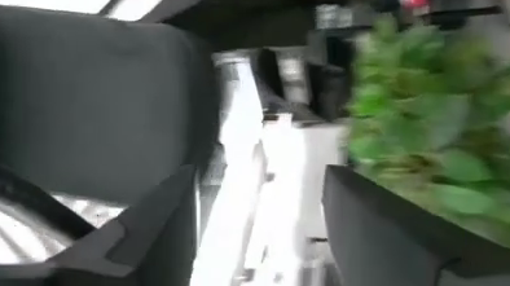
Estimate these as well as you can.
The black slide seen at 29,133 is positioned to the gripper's left.
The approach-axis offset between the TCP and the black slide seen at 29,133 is 46 millimetres.
